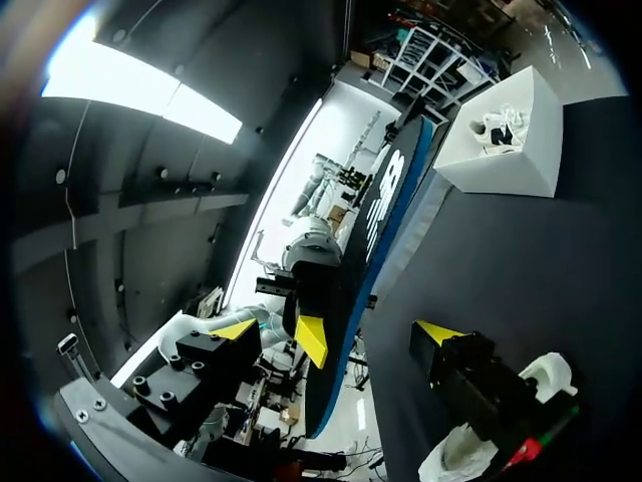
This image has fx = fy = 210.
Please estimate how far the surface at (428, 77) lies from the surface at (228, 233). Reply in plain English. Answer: Just about 5.59 metres.
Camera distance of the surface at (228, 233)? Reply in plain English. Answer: The depth is 4.70 metres.
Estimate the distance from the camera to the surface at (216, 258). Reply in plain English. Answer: Looks like 4.84 metres.
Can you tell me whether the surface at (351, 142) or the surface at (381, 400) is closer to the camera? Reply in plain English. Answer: That would be the surface at (381, 400).
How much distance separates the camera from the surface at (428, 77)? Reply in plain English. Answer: It's 2.69 metres away.
